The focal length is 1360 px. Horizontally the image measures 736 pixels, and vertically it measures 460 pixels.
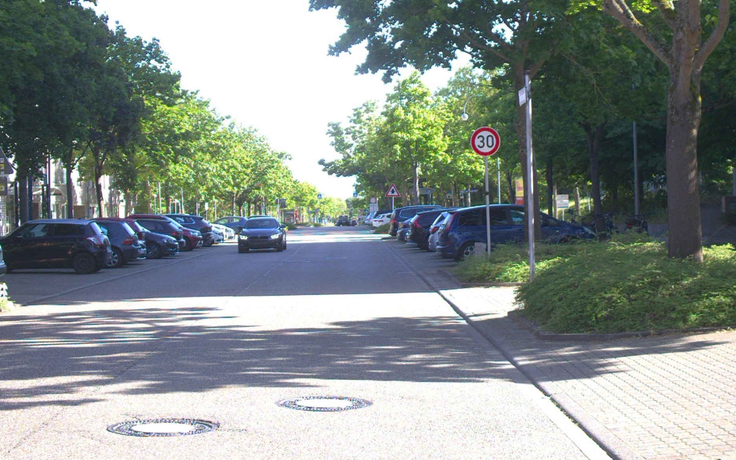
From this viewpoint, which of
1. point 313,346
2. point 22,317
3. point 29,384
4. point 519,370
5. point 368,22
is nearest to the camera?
point 29,384

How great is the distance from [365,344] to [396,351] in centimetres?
84

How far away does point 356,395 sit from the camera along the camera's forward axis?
1148cm

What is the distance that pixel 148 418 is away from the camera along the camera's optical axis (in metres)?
10.2

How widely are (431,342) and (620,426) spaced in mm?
6647

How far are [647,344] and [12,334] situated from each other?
8.42m

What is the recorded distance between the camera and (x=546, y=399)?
11.6 meters

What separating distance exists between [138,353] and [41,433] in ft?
18.5

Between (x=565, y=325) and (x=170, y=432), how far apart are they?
23.2ft

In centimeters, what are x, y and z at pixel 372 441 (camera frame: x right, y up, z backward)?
(3, -144, -932)

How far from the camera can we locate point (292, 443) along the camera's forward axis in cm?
929

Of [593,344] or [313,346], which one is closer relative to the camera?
[593,344]

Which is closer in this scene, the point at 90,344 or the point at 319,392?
the point at 319,392

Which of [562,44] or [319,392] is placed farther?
[562,44]

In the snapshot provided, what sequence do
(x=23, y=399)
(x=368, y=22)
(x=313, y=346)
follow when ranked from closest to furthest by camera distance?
(x=23, y=399) < (x=313, y=346) < (x=368, y=22)

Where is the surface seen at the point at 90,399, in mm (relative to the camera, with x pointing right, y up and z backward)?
(-2302, -1392, -11231)

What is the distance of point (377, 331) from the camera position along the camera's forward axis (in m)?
17.9

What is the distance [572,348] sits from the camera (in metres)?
14.8

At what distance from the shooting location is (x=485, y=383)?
12440 mm

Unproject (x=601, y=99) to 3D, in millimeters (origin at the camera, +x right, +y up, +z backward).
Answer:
(6028, 3351, -35110)

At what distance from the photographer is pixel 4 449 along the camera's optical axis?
8846 mm

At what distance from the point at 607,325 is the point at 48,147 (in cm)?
2751

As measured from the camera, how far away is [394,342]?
16321 millimetres
